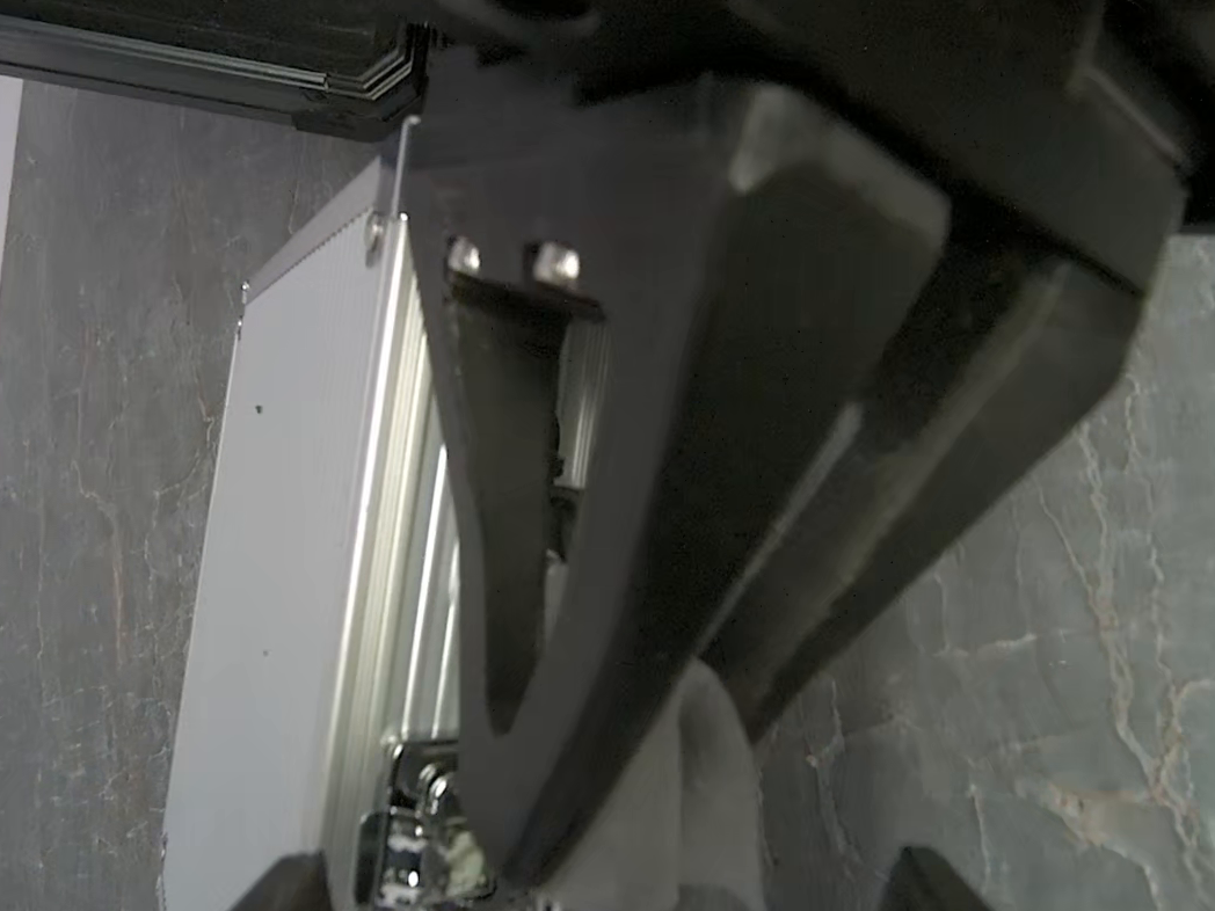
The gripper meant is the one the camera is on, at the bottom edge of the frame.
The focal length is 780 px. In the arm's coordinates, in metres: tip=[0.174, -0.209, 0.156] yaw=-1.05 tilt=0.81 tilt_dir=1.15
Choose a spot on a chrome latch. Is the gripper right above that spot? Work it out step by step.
Chrome latch: at (417, 853)
Going straight down, the gripper lands at: (591, 896)
Error right in the image ≈ -0.025 m
Error up in the image ≈ 0.002 m
Image right, in the arm's axes = (cos(yaw), sin(yaw)) = (cos(-1.05), sin(-1.05)) = (0.498, -0.867)
Image up, in the arm's axes = (-sin(yaw), cos(yaw)) = (0.867, 0.498)
Move = error right * image right + error up * image up = -0.025 * (0.498, -0.867) + 0.002 * (0.867, 0.498) = (-0.011, 0.023) m
New position = tip + move = (0.174, -0.209) + (-0.011, 0.023) = (0.163, -0.186) m
Length of the move = sqrt((-0.011)^2 + 0.023^2) = 0.025 m
Lined up (within 0.02 m)? 0.025 >= 0.02, so no
